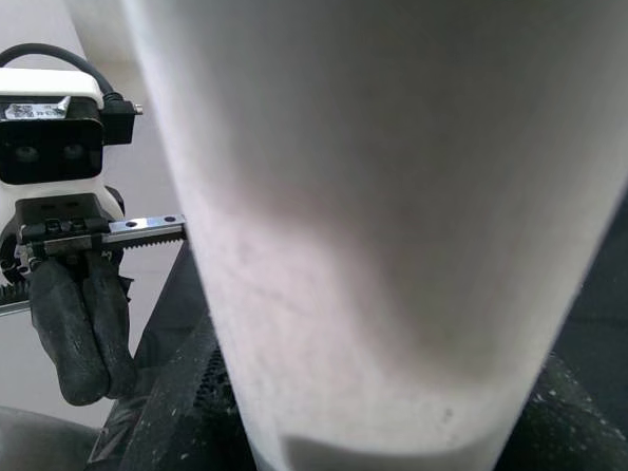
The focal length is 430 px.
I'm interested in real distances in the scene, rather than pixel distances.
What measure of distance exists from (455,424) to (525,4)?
5.4 centimetres

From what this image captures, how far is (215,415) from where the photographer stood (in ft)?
0.21

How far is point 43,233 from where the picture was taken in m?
0.20

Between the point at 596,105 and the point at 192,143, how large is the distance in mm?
42

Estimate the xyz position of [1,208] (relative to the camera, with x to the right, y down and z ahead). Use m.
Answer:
(-0.151, -0.013, 0.205)

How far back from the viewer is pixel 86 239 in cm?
20.3

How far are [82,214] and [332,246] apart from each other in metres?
0.20

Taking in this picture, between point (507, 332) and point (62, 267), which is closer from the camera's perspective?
point (507, 332)

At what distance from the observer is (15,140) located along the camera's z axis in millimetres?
183

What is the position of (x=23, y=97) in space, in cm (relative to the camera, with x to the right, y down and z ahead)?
(-12.7, -6.0, 18.5)

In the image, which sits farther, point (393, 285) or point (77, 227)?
point (77, 227)

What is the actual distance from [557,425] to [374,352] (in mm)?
32

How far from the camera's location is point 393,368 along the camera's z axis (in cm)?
5.7

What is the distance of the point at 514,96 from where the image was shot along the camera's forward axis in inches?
1.58

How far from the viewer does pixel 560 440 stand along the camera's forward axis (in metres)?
0.06

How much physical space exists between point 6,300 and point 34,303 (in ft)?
0.21

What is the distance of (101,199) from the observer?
0.746 ft

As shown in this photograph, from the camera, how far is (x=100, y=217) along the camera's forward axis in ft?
0.69

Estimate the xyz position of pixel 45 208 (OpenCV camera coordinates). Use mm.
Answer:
(-129, -13, 204)

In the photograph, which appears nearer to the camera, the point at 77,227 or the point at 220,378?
the point at 220,378

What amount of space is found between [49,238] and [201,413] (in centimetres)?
17.1

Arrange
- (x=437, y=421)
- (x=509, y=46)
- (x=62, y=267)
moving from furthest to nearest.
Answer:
(x=62, y=267), (x=437, y=421), (x=509, y=46)

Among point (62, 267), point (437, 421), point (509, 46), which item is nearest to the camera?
point (509, 46)
